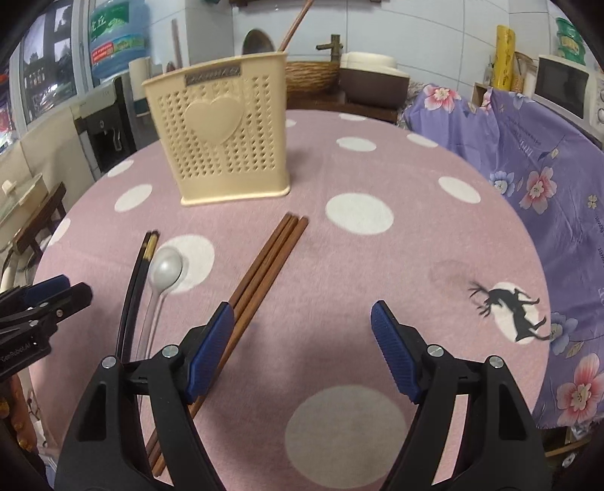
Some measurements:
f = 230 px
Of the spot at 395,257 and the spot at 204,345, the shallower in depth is the spot at 204,345.
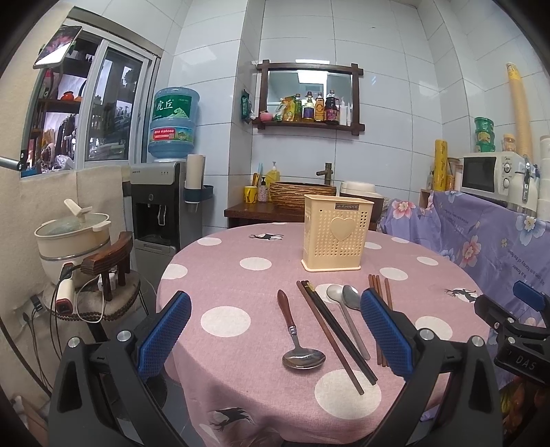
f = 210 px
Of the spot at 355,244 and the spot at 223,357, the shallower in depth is the spot at 223,357.
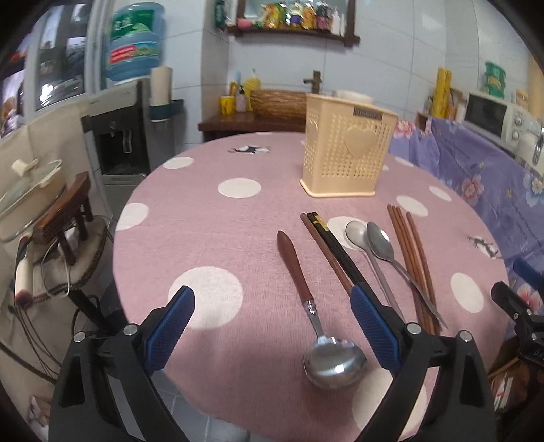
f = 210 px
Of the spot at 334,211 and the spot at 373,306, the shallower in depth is the spot at 373,306.
